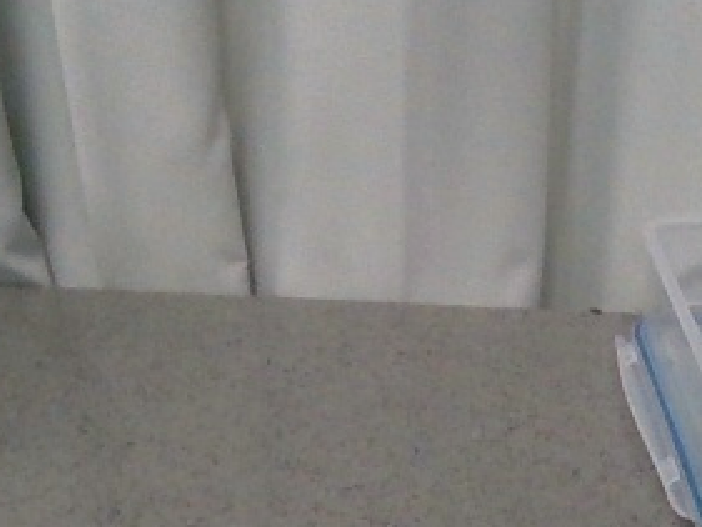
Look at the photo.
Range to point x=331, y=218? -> ~650 mm
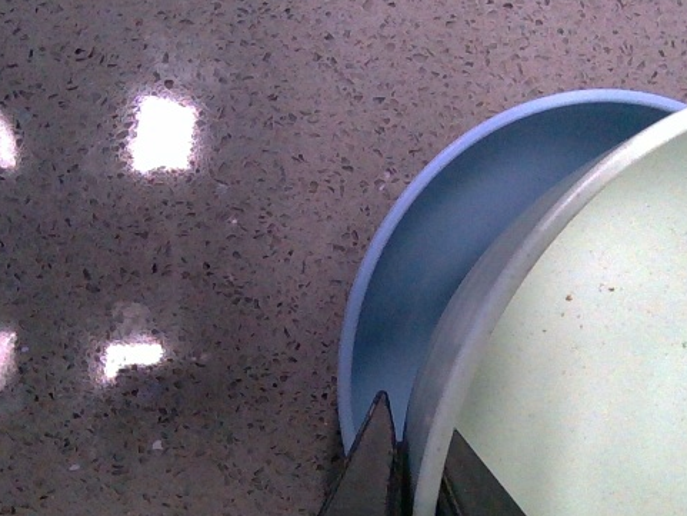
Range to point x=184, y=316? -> ~172 mm
